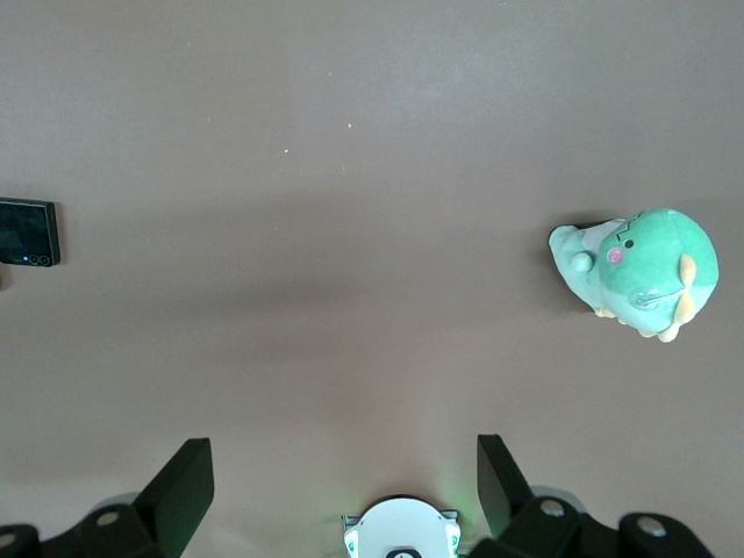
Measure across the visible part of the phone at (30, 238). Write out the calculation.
Physical span ≈ 8.6 cm
Endpoints: (30, 200), (30, 265)
Span in pixels = 265 - 200 = 65 px
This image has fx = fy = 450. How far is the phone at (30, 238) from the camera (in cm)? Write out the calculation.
Distance = focal length × physical span / span in pixels = 450 × 8.6 / 65 = 59.5 cm
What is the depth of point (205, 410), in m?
0.664
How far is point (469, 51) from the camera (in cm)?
51.0
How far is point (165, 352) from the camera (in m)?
0.633
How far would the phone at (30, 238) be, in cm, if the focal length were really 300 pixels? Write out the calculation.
Distance = focal length × physical span / span in pixels = 300 × 8.6 / 65 = 39.7 cm
